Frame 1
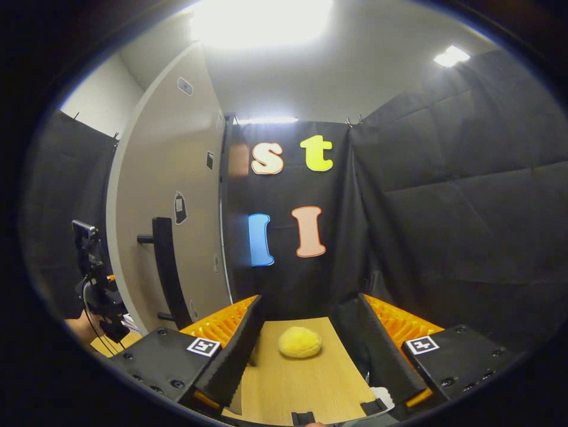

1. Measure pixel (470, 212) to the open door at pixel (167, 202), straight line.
approx. 0.675 meters
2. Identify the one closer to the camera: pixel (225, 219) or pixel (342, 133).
pixel (225, 219)
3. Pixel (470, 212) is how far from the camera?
approx. 0.337 meters
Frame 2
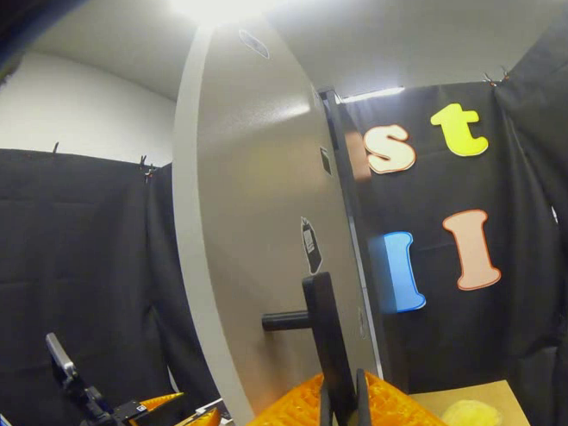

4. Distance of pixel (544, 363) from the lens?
approx. 0.416 meters
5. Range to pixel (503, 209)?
approx. 0.671 meters
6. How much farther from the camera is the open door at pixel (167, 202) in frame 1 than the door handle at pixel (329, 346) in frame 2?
0.100 meters
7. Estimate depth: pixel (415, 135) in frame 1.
approx. 0.529 meters
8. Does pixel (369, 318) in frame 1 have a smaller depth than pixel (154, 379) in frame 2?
yes
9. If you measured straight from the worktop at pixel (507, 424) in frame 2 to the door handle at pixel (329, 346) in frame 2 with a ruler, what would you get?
approx. 0.636 meters
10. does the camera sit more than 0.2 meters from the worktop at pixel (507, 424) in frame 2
yes
